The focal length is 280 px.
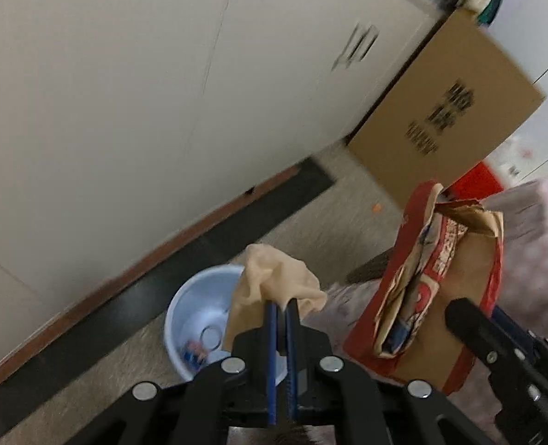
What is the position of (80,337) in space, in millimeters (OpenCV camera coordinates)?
(-516, 296, 577)

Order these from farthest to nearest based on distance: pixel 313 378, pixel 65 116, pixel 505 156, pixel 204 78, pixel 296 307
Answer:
1. pixel 505 156
2. pixel 204 78
3. pixel 65 116
4. pixel 296 307
5. pixel 313 378

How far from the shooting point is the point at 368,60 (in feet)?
2.17

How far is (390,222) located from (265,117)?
803mm

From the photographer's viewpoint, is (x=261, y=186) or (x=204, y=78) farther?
(x=261, y=186)

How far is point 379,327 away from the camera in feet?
0.44

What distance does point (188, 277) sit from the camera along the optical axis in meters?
0.77

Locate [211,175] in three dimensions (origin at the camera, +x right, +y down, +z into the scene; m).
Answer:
(-0.141, -0.106, 0.621)

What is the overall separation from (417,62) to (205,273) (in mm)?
1016

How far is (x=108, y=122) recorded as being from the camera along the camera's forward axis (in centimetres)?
28.5

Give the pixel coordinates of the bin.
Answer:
[201,303]

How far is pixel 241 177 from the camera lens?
76.6cm

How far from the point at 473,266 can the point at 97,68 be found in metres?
0.34

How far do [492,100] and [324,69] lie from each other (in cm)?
68.1

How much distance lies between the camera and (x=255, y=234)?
90.4cm

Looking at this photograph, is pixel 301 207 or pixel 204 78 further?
pixel 301 207

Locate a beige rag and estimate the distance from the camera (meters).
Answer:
(275, 281), 0.129 meters

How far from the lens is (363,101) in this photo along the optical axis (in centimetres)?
96.4

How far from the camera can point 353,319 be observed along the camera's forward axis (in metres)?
0.37
